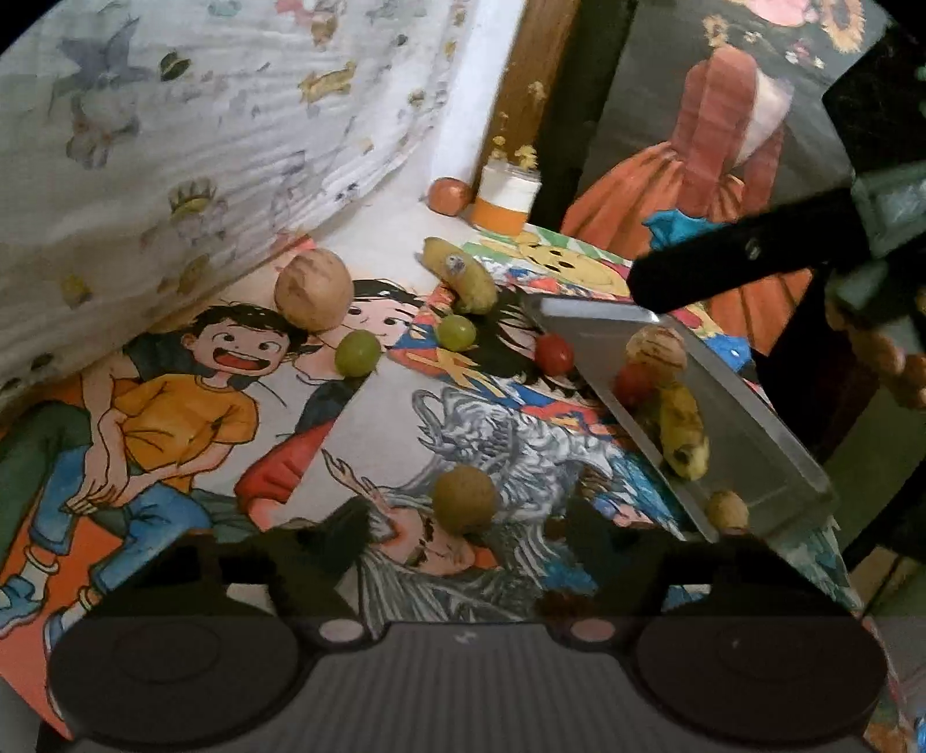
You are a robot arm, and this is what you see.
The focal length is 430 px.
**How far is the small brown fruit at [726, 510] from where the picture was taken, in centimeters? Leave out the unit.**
20.1

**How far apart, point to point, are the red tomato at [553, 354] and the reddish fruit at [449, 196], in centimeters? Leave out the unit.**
40.5

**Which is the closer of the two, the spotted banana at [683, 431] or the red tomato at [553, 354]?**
spotted banana

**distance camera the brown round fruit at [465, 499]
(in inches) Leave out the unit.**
6.4

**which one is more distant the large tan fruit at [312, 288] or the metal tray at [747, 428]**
metal tray

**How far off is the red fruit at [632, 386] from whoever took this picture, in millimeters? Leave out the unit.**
285

